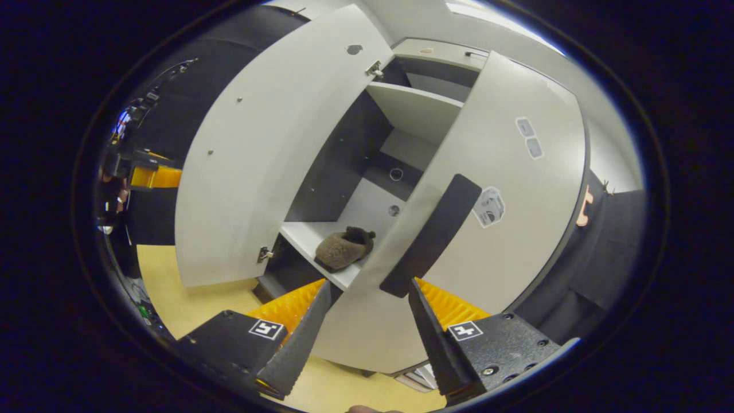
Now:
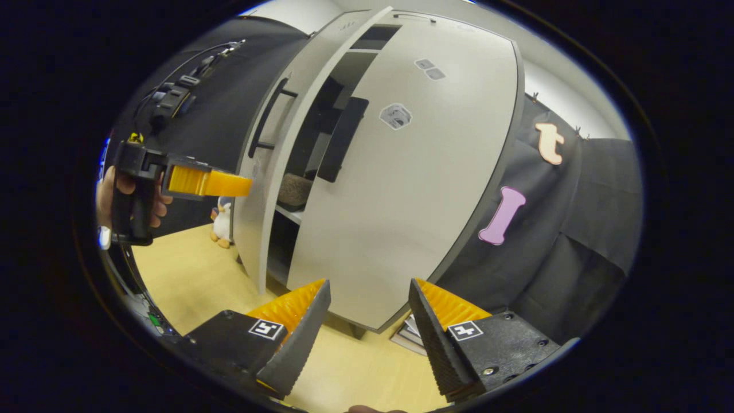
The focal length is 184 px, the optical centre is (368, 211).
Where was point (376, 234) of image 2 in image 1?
hidden
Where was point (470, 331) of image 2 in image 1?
on the gripper
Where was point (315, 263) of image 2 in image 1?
[351, 330]
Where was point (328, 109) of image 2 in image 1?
[375, 152]
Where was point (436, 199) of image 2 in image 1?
[494, 292]
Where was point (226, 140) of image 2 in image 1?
hidden
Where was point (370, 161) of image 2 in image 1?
[444, 251]
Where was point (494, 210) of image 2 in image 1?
hidden
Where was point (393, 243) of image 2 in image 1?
hidden
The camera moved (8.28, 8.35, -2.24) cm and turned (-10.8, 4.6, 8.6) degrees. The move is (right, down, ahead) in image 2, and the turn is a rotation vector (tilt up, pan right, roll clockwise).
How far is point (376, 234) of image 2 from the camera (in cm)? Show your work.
Same point in image 1: hidden, so can't triangulate
Depth by eye ≈ 28.6 cm
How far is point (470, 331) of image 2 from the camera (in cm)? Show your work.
Same point in image 1: it moves with the camera, so can't triangulate
Depth by eye ≈ 5.8 cm
